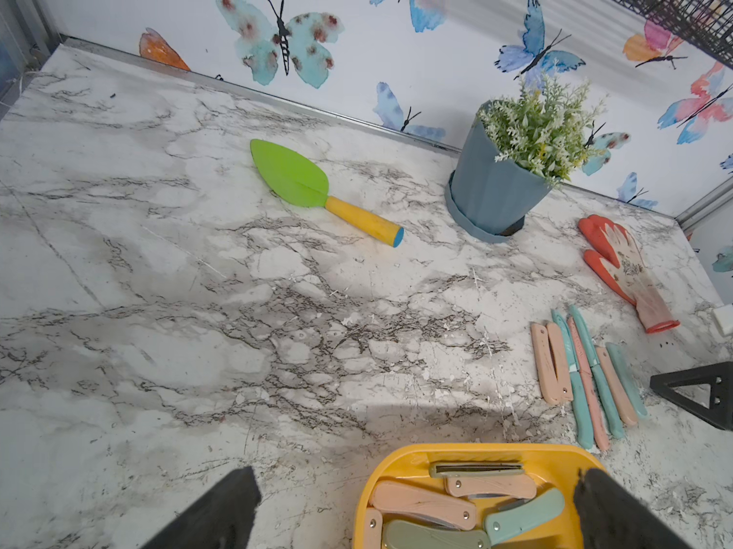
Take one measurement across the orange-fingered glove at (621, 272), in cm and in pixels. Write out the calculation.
True span ≈ 21.4 cm
Edge pixels: (590, 215), (654, 332)
Apparent span = √((654 − 590)² + (332 − 215)²) = 133 px
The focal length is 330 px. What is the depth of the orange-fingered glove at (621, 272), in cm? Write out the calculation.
Depth = focal length × true span / apparent span = 330 × 21.4 / 133 = 53.1 cm
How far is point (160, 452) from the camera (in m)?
0.250
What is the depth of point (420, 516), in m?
0.278
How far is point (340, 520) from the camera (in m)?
0.271
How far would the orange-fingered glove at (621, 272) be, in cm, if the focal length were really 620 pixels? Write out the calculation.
Depth = focal length × true span / apparent span = 620 × 21.4 / 133 = 99.8 cm
